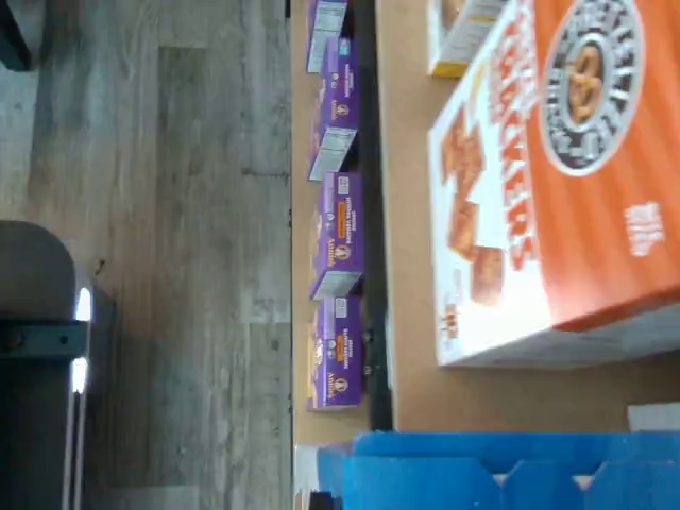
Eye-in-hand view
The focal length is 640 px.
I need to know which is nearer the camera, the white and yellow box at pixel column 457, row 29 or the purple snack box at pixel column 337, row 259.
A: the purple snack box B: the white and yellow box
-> B
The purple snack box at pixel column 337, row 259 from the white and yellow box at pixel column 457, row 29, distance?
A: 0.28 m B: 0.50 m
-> B
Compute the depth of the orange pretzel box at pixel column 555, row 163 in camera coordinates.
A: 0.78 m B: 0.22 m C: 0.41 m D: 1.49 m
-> B
